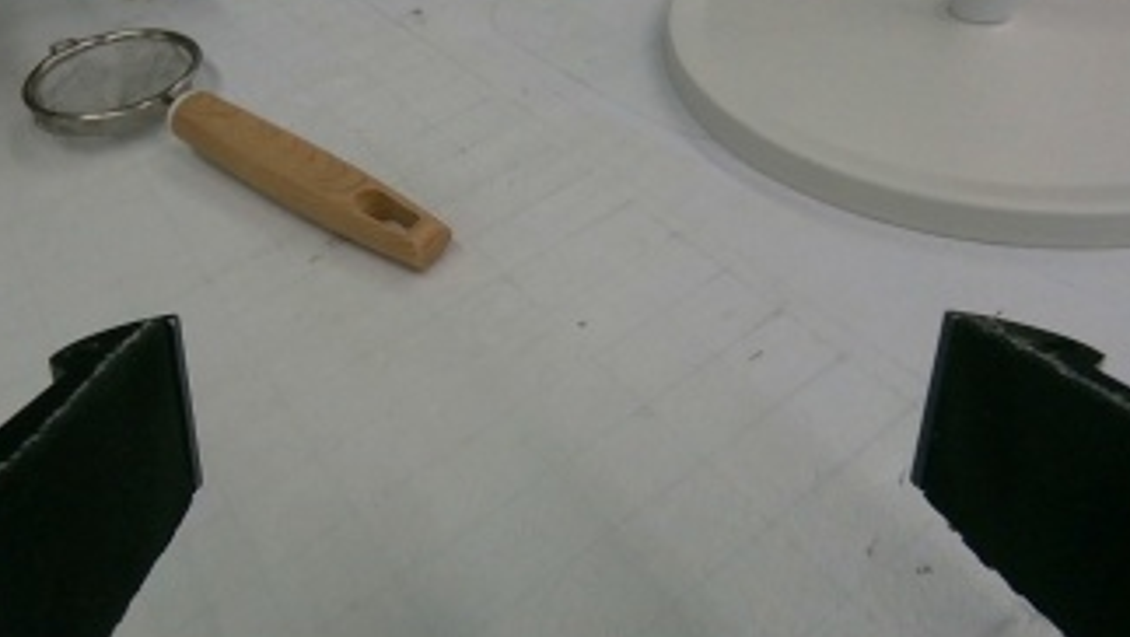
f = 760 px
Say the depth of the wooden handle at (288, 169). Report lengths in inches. 9.4
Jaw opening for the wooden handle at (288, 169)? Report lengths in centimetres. 2.0
